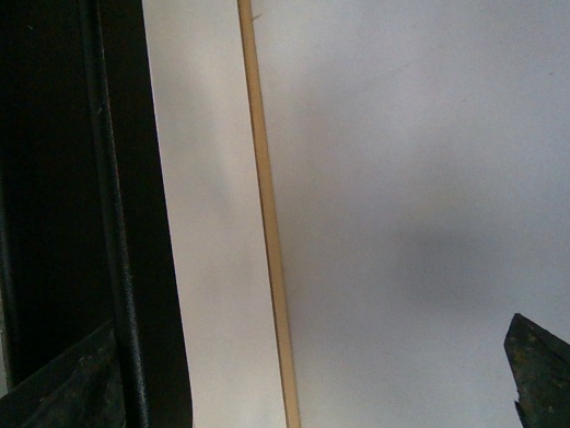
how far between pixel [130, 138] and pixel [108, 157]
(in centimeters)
0.7 centimeters
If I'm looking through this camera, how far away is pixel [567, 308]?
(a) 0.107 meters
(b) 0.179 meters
(b)
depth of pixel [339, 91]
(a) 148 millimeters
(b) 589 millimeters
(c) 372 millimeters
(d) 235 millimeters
(d)
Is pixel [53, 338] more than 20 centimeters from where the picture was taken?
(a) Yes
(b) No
(b)
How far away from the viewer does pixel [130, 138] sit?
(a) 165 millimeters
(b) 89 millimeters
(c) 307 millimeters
(b)
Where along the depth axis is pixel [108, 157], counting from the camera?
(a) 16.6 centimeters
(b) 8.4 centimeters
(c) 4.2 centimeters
(b)
